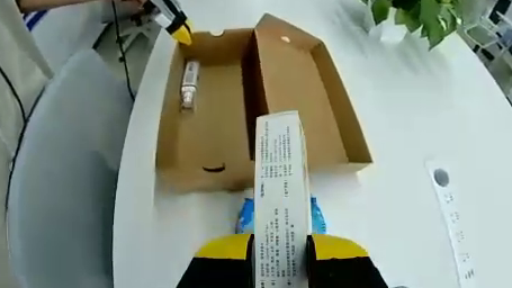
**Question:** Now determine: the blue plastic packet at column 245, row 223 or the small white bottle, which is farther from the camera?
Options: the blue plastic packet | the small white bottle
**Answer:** the small white bottle

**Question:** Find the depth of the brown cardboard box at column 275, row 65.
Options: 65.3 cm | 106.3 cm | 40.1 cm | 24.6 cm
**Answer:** 40.1 cm

